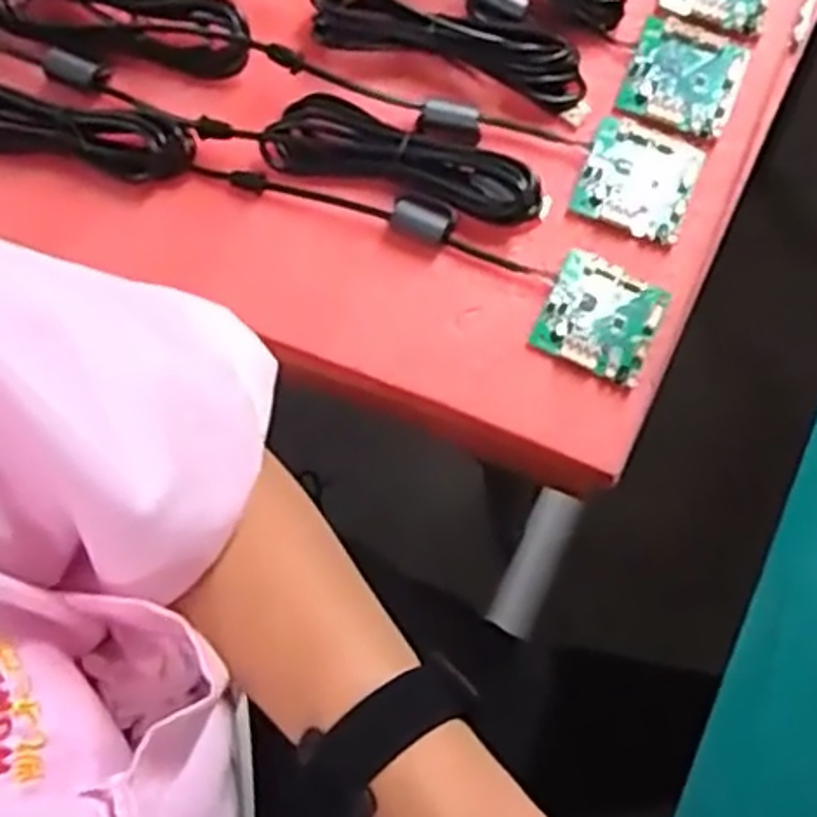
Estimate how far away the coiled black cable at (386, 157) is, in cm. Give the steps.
Opposite edges: (258, 133), (544, 204)
Actual size ≈ 15.3 cm
Apparent size = √((544 − 258)² + (204 − 133)²) = 295 px
Focal length ≈ 980 px
Distance from the camera = focal length × actual size / apparent size = 980 × 15.3 / 295 = 50.8 cm
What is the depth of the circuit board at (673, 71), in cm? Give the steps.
Opposite edges: (629, 59), (735, 100)
Actual size ≈ 6.2 cm
Apparent size = √((735 − 629)² + (100 − 59)²) = 114 px
Distance from the camera = focal length × actual size / apparent size = 980 × 6.2 / 114 = 53.3 cm
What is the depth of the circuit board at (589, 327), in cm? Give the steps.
Opposite edges: (548, 293), (654, 339)
Actual size ≈ 6.0 cm
Apparent size = √((654 − 548)² + (339 − 293)²) = 116 px
Distance from the camera = focal length × actual size / apparent size = 980 × 6.0 / 116 = 50.7 cm
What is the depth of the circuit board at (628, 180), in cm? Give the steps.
Opposite edges: (583, 162), (689, 201)
Actual size ≈ 6.0 cm
Apparent size = √((689 − 583)² + (201 − 162)²) = 113 px
Distance from the camera = focal length × actual size / apparent size = 980 × 6.0 / 113 = 52.0 cm
